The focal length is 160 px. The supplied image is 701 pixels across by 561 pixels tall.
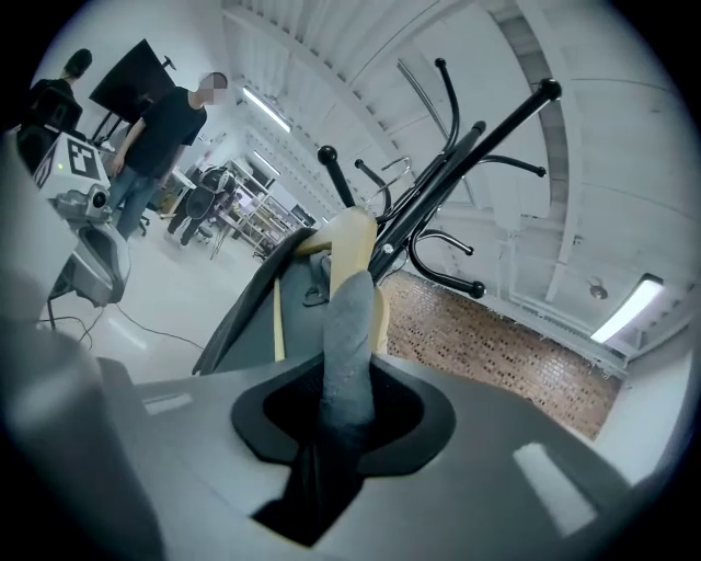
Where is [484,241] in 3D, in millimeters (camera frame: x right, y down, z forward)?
(1875, -455, 1916)

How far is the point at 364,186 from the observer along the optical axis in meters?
3.054

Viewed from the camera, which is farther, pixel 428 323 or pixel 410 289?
pixel 410 289

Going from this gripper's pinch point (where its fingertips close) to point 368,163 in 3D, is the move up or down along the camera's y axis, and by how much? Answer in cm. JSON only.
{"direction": "up", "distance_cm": 181.8}

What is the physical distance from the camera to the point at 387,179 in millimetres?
2393

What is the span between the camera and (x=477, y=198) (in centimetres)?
121.2

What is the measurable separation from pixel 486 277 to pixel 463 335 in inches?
43.96

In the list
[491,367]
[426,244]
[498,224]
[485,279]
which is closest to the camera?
[498,224]

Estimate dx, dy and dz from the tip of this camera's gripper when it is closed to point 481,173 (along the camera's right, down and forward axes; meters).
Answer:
(1.046, -0.852, 0.879)

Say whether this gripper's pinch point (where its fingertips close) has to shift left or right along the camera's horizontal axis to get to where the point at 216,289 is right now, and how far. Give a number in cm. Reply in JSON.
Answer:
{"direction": "left", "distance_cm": 201.1}

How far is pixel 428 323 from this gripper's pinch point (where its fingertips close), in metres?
3.293

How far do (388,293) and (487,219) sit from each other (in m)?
2.822

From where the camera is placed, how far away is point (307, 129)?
2.444 meters

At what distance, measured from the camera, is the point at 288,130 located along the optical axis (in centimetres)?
208.4

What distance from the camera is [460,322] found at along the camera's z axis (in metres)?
2.499

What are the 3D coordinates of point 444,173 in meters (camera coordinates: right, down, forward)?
(0.130, -0.140, 0.191)

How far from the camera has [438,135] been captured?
1.199 m

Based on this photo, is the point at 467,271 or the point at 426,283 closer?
the point at 467,271

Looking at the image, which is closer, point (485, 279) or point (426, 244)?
point (485, 279)

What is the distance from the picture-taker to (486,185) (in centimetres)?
102.4

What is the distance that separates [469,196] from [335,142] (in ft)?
7.531

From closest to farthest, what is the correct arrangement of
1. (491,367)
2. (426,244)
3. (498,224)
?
(498,224), (491,367), (426,244)

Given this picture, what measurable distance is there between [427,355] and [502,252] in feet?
6.645

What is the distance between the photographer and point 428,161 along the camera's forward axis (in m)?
1.574

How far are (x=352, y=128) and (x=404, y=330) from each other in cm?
358.5

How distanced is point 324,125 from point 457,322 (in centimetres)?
396.6

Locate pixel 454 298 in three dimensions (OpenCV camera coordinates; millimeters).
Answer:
(1980, 467, 2842)
